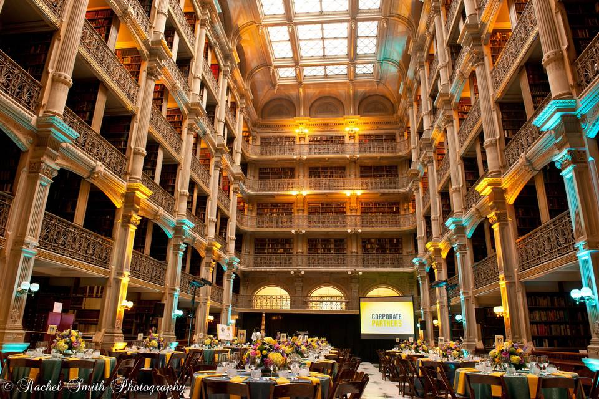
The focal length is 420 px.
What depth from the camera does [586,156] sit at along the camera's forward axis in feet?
20.7

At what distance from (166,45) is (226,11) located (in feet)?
25.3

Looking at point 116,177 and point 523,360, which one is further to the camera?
point 116,177

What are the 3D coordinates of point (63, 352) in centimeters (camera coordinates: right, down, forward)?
(-336, 218, 602)

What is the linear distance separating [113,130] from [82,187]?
7.77 feet

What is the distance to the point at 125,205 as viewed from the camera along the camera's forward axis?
10117 mm

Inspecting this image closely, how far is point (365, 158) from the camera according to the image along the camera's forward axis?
75.2ft

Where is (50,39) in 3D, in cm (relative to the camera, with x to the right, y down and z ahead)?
(-472, -303, 798)

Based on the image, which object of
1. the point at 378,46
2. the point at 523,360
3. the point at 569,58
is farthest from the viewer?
the point at 378,46

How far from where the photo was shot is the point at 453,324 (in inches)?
596

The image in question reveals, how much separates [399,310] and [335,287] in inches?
177

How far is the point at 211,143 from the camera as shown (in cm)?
1664

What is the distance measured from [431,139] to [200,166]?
8815 millimetres

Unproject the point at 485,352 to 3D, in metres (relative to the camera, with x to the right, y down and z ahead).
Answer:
(4.63, 3.82, 10.52)

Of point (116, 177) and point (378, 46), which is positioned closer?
point (116, 177)

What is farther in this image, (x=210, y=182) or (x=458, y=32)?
(x=210, y=182)

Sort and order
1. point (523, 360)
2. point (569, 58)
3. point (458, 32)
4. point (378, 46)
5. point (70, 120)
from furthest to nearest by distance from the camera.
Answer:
point (378, 46)
point (458, 32)
point (70, 120)
point (569, 58)
point (523, 360)

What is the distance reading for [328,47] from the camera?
21.0 m

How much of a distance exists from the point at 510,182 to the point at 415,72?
11411mm

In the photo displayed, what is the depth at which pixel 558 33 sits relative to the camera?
706 cm

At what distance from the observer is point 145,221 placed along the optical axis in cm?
1252

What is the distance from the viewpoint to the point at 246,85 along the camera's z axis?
71.8 feet

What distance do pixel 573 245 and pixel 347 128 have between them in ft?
58.6
